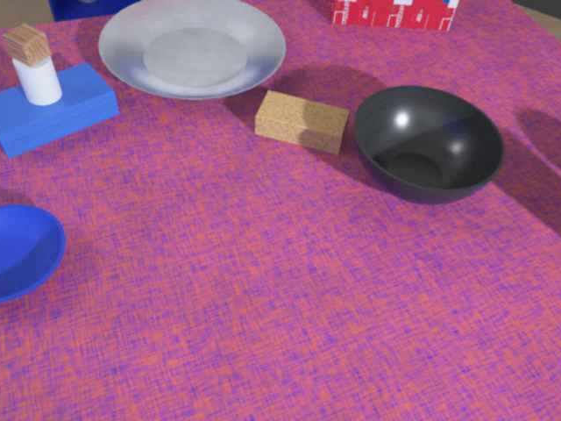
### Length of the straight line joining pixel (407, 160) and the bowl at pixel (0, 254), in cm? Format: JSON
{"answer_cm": 36.7}

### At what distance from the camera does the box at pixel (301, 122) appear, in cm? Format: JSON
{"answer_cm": 51.0}

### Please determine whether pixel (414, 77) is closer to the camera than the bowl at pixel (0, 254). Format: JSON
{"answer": false}

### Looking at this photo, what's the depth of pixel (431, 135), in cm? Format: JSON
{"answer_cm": 52.6}

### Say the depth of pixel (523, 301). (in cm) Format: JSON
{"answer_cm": 42.6}

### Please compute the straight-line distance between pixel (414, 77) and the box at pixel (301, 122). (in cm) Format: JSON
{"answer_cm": 18.4}

